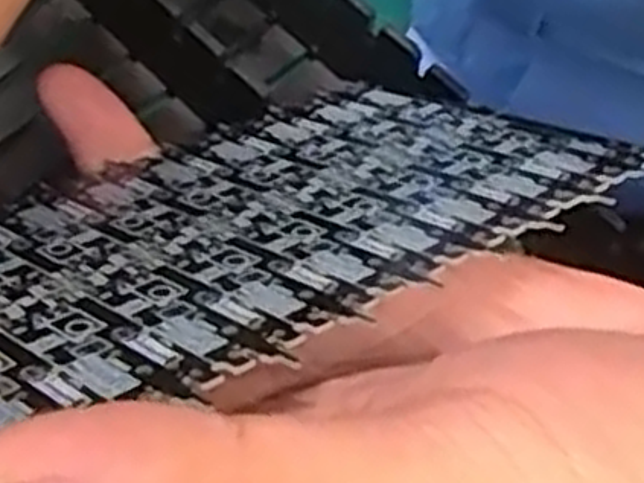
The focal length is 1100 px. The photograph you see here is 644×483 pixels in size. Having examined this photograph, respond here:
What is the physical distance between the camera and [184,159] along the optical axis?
0.222 metres

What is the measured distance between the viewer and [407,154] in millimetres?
224

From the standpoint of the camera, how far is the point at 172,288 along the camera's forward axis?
16.9 cm

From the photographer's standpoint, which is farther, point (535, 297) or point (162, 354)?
point (535, 297)

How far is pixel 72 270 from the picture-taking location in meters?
0.174

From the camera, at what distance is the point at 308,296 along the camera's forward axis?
16.8 centimetres

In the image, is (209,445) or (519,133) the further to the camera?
(519,133)

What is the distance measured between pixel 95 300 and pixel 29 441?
5.8cm

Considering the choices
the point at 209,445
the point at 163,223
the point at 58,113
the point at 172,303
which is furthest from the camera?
the point at 58,113

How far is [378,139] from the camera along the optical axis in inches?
9.19

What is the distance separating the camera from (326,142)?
0.229 metres

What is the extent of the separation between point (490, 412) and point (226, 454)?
3.4 centimetres

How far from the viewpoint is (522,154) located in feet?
0.735

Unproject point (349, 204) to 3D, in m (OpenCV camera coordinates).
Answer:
(0.005, -0.007, 0.201)

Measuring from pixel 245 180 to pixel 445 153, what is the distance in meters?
0.041

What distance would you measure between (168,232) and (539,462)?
83mm

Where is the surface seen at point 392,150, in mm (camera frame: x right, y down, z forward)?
(14, -18, 227)

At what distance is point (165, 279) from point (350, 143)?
69 millimetres

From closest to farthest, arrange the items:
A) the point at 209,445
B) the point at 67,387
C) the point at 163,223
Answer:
the point at 209,445 < the point at 67,387 < the point at 163,223

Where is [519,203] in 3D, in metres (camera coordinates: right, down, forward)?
(0.034, -0.007, 0.201)

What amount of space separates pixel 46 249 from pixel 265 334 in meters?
0.048

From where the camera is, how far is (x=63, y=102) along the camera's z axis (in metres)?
0.217

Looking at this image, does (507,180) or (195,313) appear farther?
(507,180)
